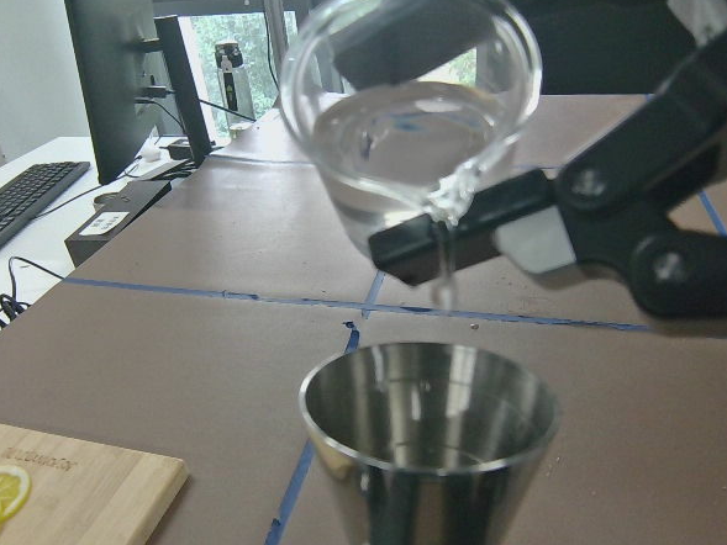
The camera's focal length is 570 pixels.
Q1. How far back from the surface at (x=656, y=170) is the surface at (x=480, y=538) along the optical axis in cm? No need to be exact. Return JSON.
A1. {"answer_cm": 9}

Q2. what depth is the surface at (x=14, y=326) at
I need it in cm. No need to be exact. Return JSON.
A2. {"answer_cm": 65}

Q3. Can you tell me whether the surface at (x=579, y=506) or the surface at (x=598, y=200) is closer to the camera? Return JSON.
A3. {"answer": "surface at (x=598, y=200)"}

Q4. What's the camera depth reading for the surface at (x=637, y=250) in cm? No need to be exact. Return JSON.
A4. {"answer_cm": 10}

Q5. What's the straight distance from the surface at (x=656, y=170) over to the surface at (x=579, y=506) in cm? No need to be exact. Return JSON.
A5. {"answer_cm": 37}

Q6. Tell me the distance from the viewpoint to the surface at (x=514, y=208). I need it in cm. No need to be exact. Return JSON.
A6. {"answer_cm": 11}

